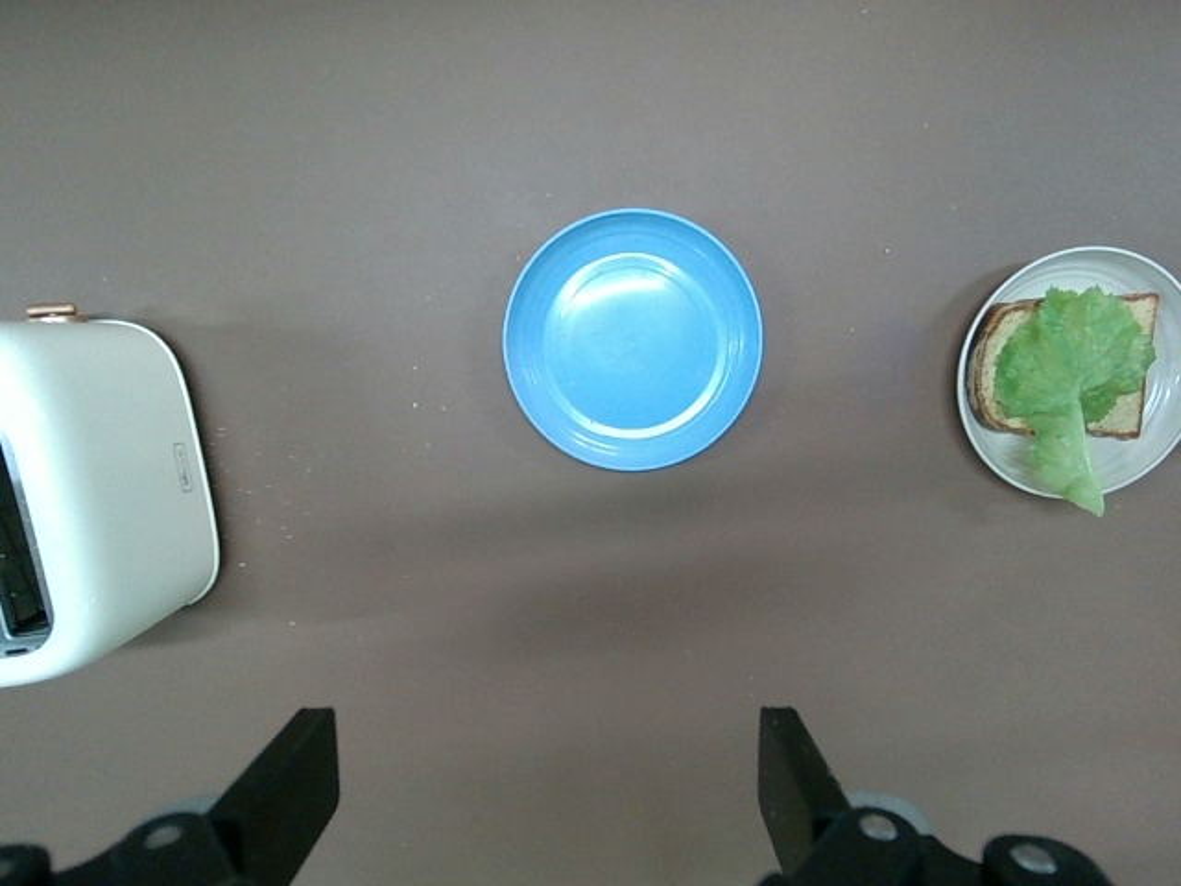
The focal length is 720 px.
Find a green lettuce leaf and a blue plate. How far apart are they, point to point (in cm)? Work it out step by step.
Green lettuce leaf: pixel (1080, 355), depth ≈ 52.6 cm
Blue plate: pixel (633, 323), depth ≈ 56.2 cm
Offset in the image plane ≈ 33.1 cm
Depth offset = 56.2 - 52.6 = 3.6 cm
Total distance = √(offset in the image plane² + depth offset²) = √(33.1² + 3.6²) = 33.3 cm
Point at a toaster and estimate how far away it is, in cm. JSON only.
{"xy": [107, 530], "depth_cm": 44.7}
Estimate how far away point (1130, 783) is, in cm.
63.6
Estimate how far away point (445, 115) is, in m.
0.54
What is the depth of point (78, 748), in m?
0.61
